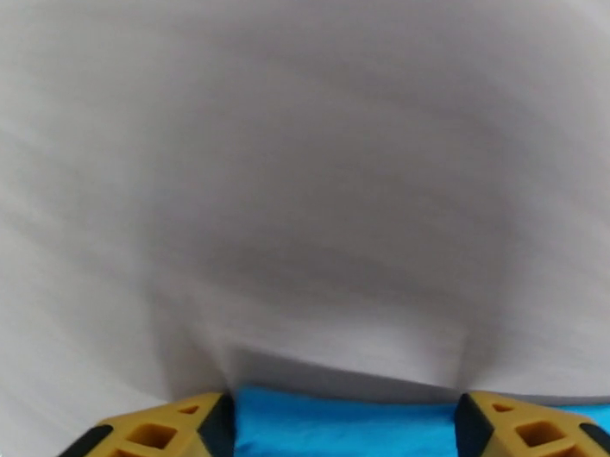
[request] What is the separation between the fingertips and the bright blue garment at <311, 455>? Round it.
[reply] Approximately 2 centimetres.
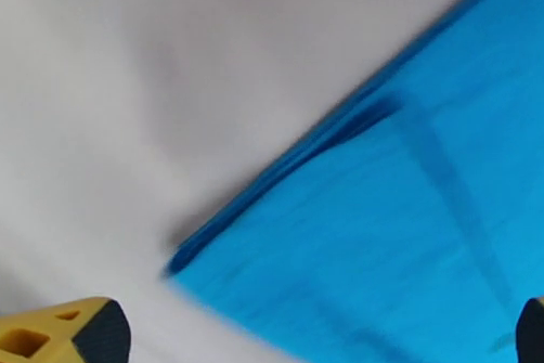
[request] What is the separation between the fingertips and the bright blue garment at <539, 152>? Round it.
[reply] Approximately 15 centimetres.
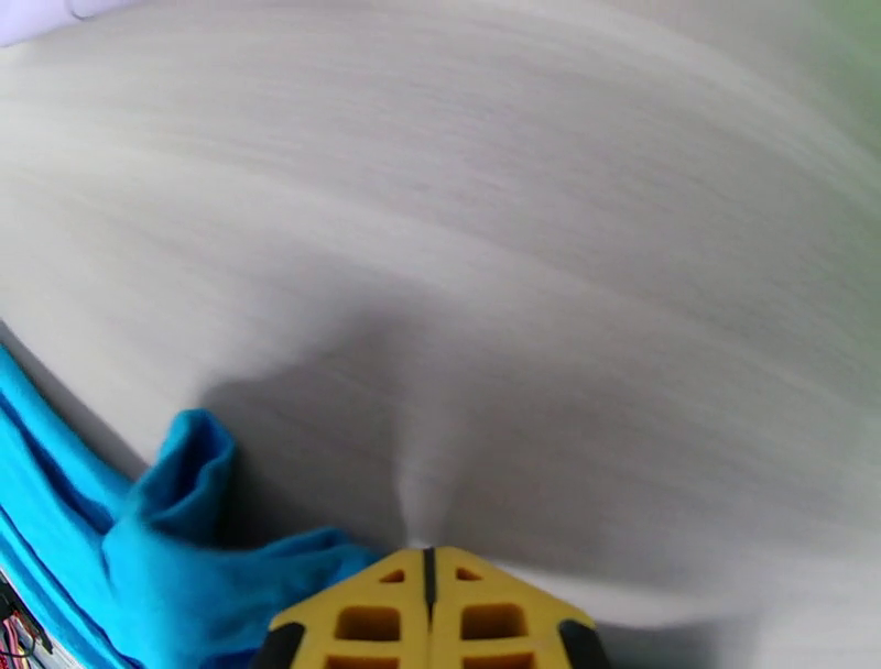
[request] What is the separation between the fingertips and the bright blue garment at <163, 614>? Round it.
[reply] Approximately 7 centimetres.
